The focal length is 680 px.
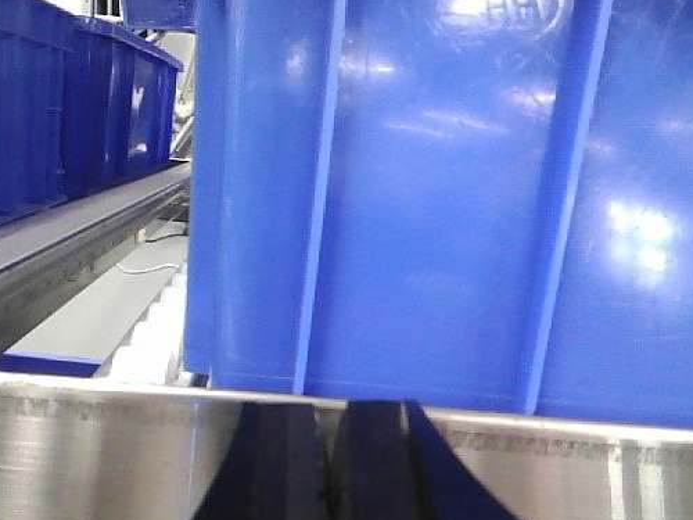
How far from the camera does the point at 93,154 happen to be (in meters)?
0.644

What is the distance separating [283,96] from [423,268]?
2.57 inches

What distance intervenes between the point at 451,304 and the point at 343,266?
35mm

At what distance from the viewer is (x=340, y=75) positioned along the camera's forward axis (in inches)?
7.48

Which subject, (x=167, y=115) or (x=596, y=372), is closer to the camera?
(x=596, y=372)

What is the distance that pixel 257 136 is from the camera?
0.196 metres

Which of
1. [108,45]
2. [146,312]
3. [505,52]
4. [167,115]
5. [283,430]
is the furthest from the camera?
[167,115]

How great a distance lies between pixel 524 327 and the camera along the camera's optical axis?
0.694 feet

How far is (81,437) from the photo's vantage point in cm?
20.3

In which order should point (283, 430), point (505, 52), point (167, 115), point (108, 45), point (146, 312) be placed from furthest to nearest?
point (167, 115) → point (108, 45) → point (146, 312) → point (505, 52) → point (283, 430)

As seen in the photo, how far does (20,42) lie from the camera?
0.465 m

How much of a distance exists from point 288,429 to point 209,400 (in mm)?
114

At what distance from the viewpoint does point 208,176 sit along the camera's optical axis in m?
0.214

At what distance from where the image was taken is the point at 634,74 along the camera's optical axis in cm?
19.7

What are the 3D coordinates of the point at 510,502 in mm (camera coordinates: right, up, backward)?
(50, -74, -213)

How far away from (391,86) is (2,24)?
0.349 metres

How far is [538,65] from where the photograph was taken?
0.195 m

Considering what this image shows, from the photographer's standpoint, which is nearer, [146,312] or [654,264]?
[654,264]

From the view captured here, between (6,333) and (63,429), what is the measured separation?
0.174m

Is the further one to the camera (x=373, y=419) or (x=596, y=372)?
(x=596, y=372)

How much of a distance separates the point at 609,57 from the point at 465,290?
0.252 feet

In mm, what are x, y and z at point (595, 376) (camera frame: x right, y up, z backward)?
(78, -37, -220)

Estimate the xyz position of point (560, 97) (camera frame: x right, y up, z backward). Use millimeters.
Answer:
(60, 46, -196)
